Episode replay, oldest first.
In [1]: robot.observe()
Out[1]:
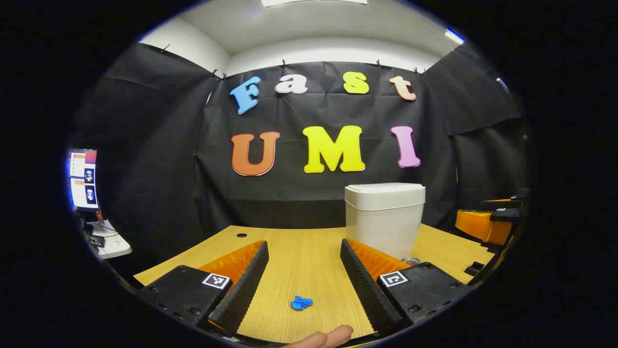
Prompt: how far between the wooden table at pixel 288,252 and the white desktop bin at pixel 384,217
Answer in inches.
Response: The distance is about 14.2 in.

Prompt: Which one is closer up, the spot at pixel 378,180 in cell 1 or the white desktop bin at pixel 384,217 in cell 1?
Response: I'd say the white desktop bin at pixel 384,217 in cell 1.

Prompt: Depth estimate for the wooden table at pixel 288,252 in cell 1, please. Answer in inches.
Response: Depth: 18.8 in.

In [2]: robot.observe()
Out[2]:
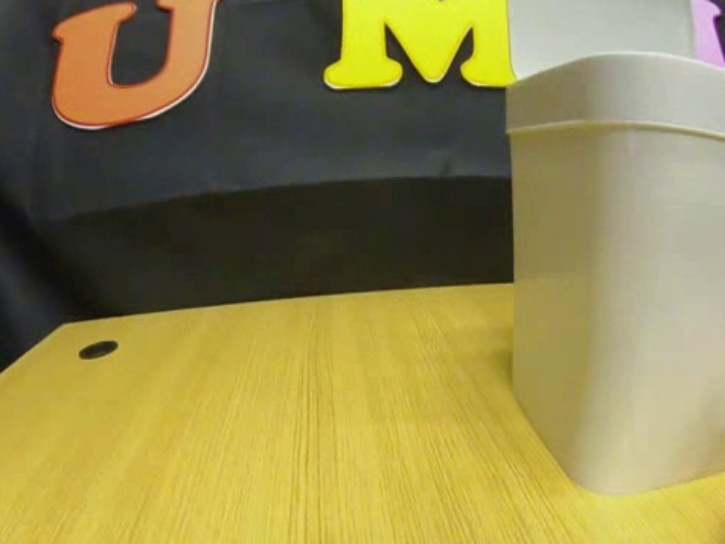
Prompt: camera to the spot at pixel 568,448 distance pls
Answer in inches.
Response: It's roughly 9.6 in from the lens.

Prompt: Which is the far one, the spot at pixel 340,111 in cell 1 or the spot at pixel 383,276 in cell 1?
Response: The spot at pixel 340,111 in cell 1, by depth.

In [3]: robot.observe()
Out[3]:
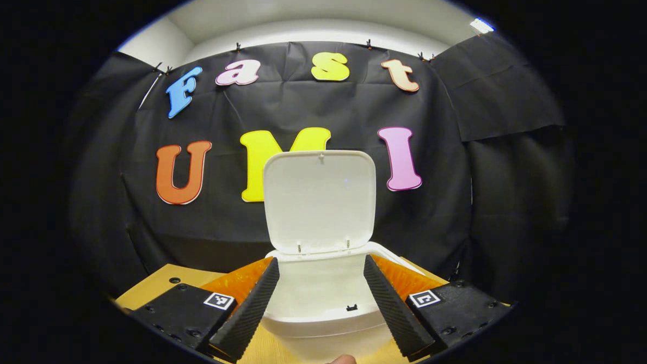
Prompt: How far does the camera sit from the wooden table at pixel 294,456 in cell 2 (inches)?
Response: Its depth is about 11.4 in.

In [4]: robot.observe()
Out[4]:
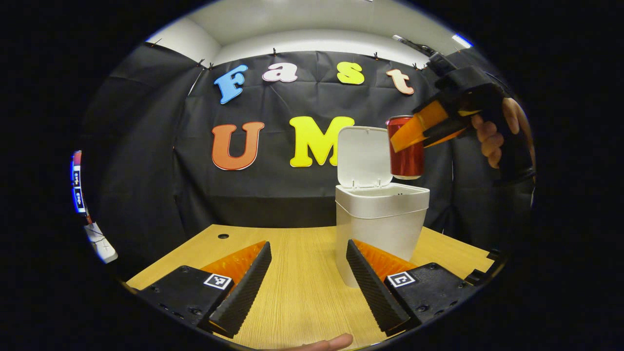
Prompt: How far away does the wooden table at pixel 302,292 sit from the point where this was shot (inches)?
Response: The depth is 10.6 in.

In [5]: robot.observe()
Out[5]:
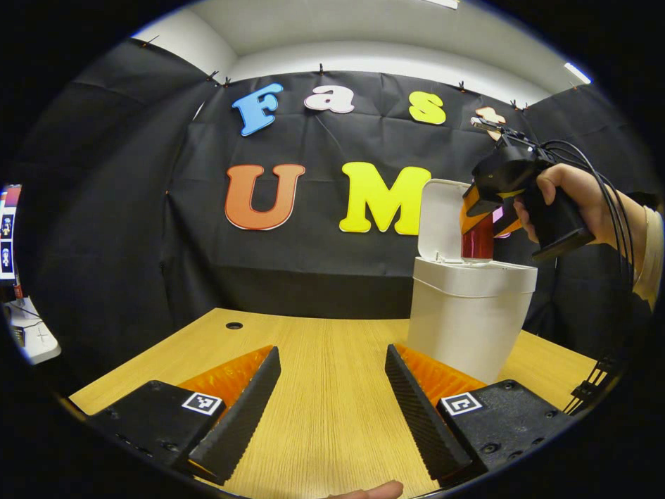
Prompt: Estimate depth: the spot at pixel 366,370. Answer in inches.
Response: Roughly 15.4 in from the viewpoint.

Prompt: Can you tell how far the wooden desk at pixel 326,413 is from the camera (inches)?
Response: Estimated at 10.0 in.

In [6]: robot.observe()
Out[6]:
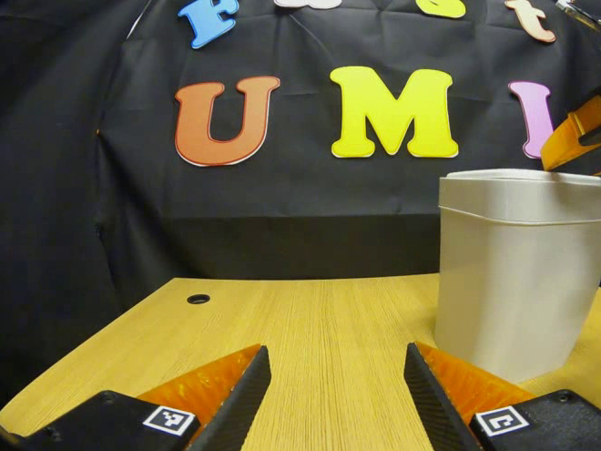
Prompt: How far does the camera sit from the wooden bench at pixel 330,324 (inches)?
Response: The wooden bench at pixel 330,324 sits about 17.9 in away.

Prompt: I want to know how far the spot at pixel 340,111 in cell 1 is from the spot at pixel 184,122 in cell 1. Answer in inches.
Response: That's roughly 36.4 in.

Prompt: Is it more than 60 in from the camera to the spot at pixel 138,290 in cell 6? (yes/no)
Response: No.

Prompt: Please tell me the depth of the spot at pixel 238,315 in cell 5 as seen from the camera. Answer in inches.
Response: 26.1 in or so.

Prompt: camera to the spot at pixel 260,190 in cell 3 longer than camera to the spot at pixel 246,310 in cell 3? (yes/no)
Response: Yes.

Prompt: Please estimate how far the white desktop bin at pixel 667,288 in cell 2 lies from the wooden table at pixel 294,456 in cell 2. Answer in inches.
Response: About 9.7 in, straight-line.

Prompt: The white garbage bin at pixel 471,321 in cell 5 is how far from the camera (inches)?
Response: 9.8 in or so.

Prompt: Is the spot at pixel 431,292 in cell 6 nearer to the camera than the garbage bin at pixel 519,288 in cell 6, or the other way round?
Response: The garbage bin at pixel 519,288 in cell 6 is nearer.

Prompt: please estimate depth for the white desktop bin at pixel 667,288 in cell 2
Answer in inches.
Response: Somewhere near 7.7 in.

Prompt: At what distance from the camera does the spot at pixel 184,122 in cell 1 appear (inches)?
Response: That's 24.7 in.

